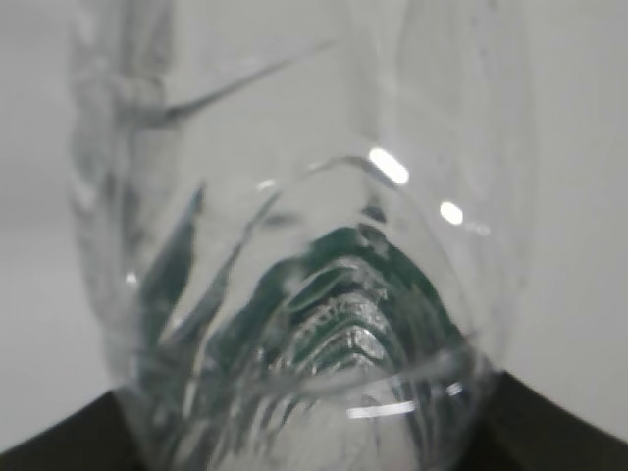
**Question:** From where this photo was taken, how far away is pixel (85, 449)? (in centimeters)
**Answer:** The distance between the lens and pixel (85, 449) is 6.2 cm.

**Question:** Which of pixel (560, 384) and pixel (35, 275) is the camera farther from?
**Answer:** Of pixel (560, 384) and pixel (35, 275), the more remote from the camera is pixel (560, 384).

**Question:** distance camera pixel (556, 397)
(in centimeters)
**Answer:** Pixel (556, 397) appears at a camera distance of 34.7 cm.

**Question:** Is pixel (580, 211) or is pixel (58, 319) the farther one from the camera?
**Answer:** Depth comparison of pixel (580, 211) and pixel (58, 319): the farther is pixel (580, 211).

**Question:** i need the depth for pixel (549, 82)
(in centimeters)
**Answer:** The distance between the lens and pixel (549, 82) is 35.1 cm.

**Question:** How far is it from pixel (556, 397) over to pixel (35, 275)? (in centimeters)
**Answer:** Straight-line distance, pixel (556, 397) to pixel (35, 275): 35.2 cm.

